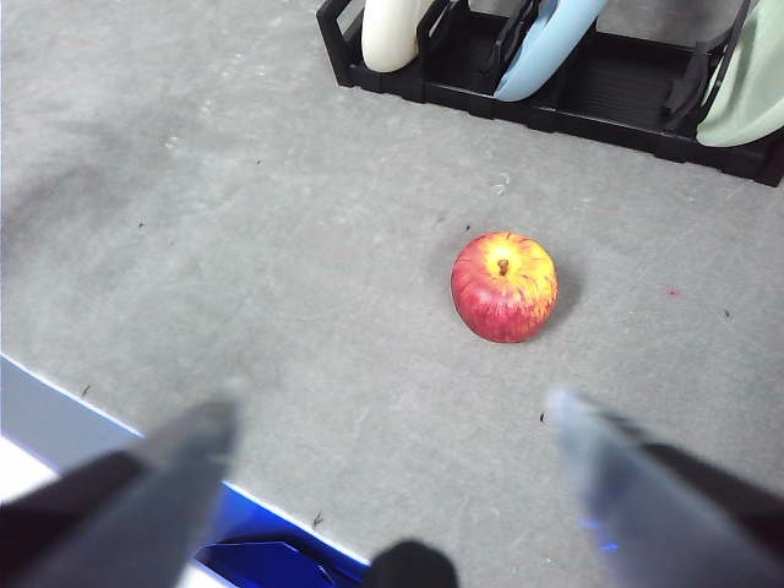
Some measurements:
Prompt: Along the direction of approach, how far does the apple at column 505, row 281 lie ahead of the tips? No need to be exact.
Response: 22 centimeters

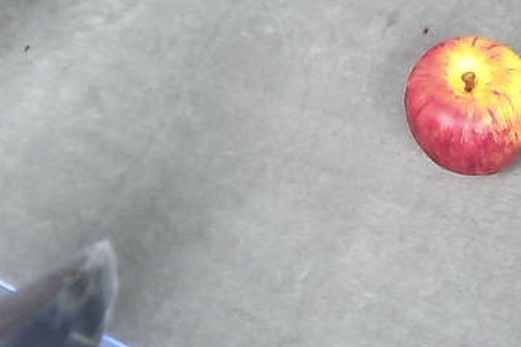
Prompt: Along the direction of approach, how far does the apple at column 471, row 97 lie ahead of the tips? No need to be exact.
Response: 21 centimeters

